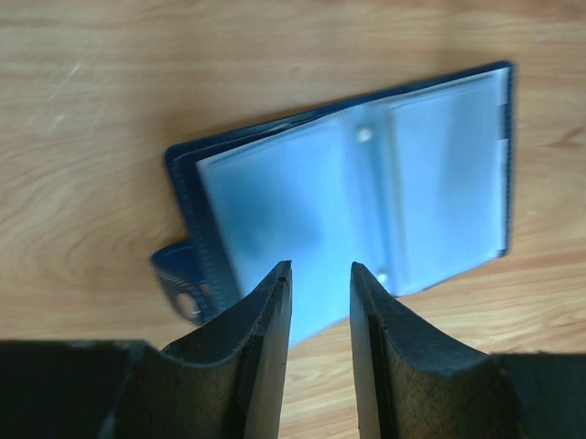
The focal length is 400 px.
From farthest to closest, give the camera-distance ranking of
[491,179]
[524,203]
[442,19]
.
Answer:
[524,203] > [491,179] > [442,19]

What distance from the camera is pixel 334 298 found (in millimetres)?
181

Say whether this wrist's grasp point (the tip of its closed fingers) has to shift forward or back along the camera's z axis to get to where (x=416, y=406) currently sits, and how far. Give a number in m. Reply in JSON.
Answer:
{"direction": "back", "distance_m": 0.100}

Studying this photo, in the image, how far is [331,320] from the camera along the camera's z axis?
186 mm

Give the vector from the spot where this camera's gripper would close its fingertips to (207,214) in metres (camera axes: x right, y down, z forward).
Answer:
(-0.042, -0.021, 0.001)

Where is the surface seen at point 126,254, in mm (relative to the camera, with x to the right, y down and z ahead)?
(-64, 14, 159)

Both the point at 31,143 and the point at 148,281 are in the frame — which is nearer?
the point at 31,143

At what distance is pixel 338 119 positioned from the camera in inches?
6.11

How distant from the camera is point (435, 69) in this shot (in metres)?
0.166

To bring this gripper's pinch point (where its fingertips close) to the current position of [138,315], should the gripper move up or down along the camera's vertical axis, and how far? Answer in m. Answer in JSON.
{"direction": "down", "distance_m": 0.021}

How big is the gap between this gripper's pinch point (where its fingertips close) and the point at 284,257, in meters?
0.021

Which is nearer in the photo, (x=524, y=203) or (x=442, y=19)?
(x=442, y=19)

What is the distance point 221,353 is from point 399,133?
0.121 metres

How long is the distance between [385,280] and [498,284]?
0.090 m

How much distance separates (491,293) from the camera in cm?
22.9

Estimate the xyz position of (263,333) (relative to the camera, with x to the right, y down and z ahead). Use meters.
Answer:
(-0.006, 0.023, 0.082)

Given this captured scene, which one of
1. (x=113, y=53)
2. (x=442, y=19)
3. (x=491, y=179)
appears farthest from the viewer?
(x=491, y=179)

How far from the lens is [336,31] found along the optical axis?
0.490 feet

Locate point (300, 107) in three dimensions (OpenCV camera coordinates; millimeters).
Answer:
(3, -44, 156)

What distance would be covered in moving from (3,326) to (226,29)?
0.138 metres

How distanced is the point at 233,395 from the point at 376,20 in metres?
0.148

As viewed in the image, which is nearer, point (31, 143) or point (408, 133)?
point (31, 143)

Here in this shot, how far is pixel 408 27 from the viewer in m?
0.156

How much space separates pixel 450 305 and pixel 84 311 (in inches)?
7.25

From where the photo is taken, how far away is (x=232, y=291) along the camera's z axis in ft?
0.529

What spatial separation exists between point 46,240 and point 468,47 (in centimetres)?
18.5

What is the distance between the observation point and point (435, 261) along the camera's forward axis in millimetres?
190
